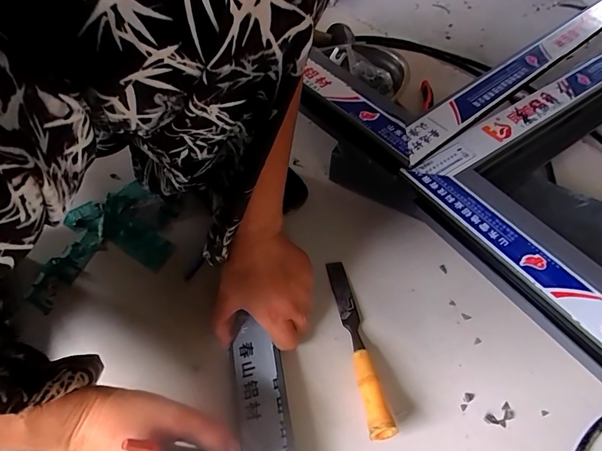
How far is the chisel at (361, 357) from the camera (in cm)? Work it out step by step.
Edge pixels: (338, 262), (385, 439)
Physical size ≈ 19.5 cm
Apparent size = √((385 - 338)² + (439 - 262)²) = 183 px
Focal length ≈ 400 px
Depth = focal length · physical size / apparent size = 400 · 19.5 / 183 = 42.6 cm
